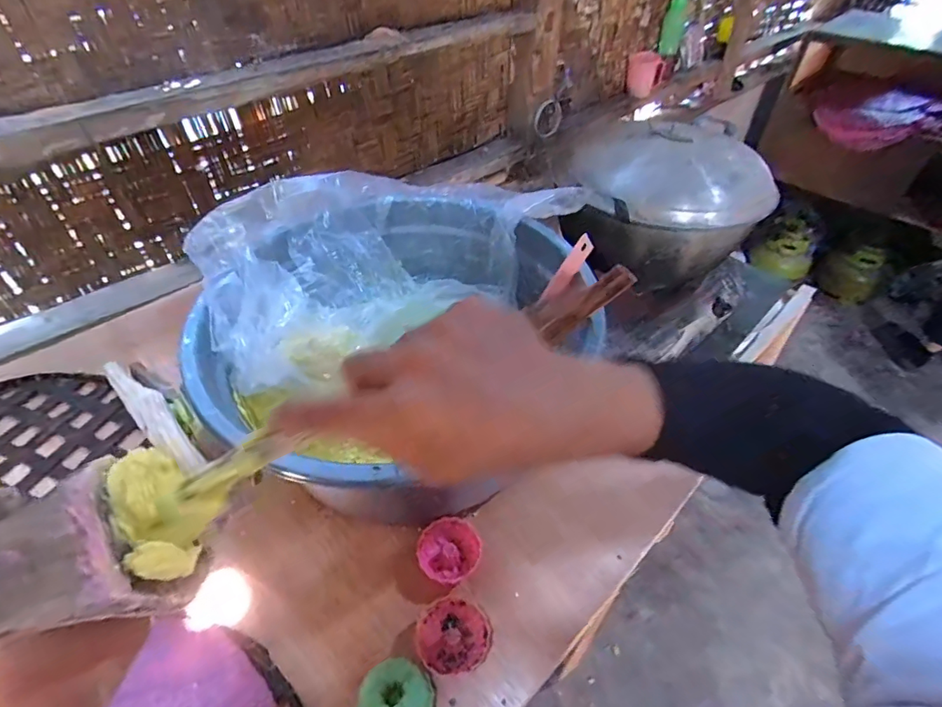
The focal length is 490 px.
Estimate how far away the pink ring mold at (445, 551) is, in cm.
48.6
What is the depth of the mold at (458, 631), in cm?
42.9
